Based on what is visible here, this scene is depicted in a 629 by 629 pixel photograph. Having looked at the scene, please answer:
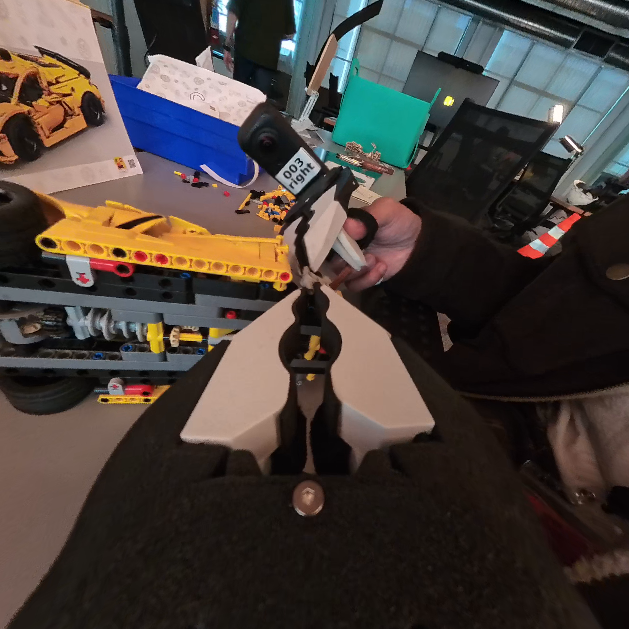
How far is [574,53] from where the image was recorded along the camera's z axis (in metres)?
4.788

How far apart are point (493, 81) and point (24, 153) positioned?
22.984 ft

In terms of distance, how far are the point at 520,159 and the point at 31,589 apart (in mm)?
1404

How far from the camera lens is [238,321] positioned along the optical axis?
14.7cm

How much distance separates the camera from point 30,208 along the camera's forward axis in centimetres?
11.3

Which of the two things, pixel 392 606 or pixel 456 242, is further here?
pixel 456 242

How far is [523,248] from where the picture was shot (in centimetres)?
187.2

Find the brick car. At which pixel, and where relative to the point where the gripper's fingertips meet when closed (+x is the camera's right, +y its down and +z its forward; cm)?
(142, 293), offset (-8.3, 0.4, -2.4)

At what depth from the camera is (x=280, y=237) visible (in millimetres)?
160

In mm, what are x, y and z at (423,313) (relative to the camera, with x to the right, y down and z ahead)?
(137, -2, 333)

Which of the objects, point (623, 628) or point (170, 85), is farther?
point (170, 85)

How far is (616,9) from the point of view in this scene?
3.579 m

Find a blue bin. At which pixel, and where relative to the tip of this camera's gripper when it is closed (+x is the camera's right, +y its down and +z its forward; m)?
(177,136), offset (-0.260, -0.323, 0.347)

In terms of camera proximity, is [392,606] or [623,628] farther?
[623,628]

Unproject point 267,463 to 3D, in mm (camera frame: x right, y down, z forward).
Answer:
(-29, 93, 165)

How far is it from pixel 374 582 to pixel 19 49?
0.525 metres

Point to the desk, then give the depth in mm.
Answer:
[51,483], 141 mm

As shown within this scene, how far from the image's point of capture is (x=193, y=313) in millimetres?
139

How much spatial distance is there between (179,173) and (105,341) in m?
0.449

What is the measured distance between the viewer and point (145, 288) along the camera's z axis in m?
0.127
